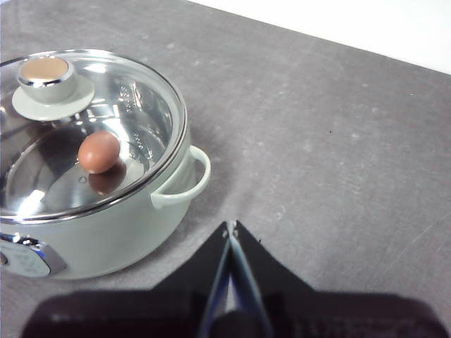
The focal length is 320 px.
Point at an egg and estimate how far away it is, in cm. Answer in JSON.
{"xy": [99, 149], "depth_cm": 36.4}
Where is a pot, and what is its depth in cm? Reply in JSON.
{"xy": [74, 223], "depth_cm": 25.9}
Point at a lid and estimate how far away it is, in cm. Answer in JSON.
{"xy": [134, 103], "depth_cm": 39.9}
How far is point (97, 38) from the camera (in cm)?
66.6
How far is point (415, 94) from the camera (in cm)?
59.9
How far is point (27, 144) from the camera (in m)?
0.385
